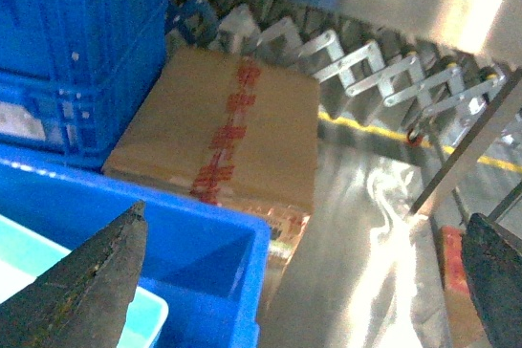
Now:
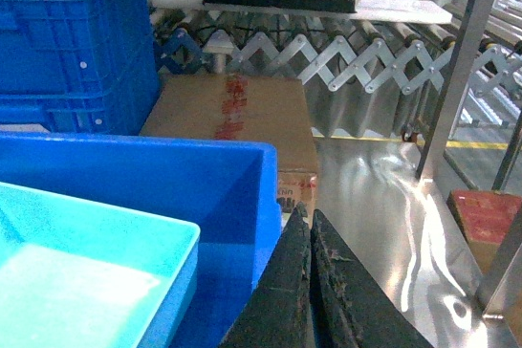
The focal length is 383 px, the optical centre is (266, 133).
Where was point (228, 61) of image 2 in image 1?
[245, 43]
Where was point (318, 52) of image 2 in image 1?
[345, 52]
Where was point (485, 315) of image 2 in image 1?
out of view
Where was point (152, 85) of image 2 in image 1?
[157, 59]
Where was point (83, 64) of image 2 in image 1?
[75, 55]
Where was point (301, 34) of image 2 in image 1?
[331, 30]
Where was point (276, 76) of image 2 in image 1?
[293, 69]
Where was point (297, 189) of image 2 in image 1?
[287, 224]
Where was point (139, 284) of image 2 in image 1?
hidden
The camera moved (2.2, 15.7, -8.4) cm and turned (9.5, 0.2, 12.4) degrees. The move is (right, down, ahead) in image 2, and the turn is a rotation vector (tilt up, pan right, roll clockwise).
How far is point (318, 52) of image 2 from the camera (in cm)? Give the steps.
Match in image 1: (345, 52)
Lens distortion: small
With the camera's turn undone = (345, 52) rotated by (-9.5, -0.2, -12.4) degrees = (330, 102)
Disparity in y = 102 - 52 = 50 px
Pixels from centre = 102 - 133 = -31 px
Depth = (focal length · move down - pixels from centre · move ahead) / disparity = (383 · 15.7 - (-31) · (-8.4)) / 50 = (6013.1 - 260.4) / 50 = 5752.7 / 50 = 115.1 cm
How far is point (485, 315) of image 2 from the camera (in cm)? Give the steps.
Match in image 1: out of view, so can't triangulate
Depth by eye ≈ 70.1 cm
